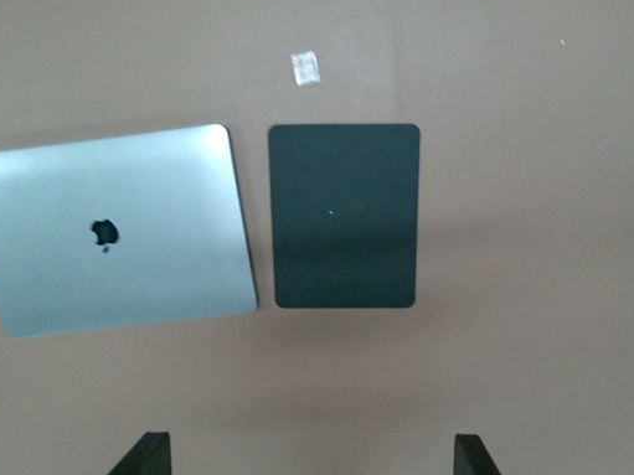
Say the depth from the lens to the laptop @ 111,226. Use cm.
55.0
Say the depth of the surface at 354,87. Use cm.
50.9
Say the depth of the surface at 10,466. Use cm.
63.2
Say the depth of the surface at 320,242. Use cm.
54.4
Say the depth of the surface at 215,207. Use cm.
53.6
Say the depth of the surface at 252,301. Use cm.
55.6
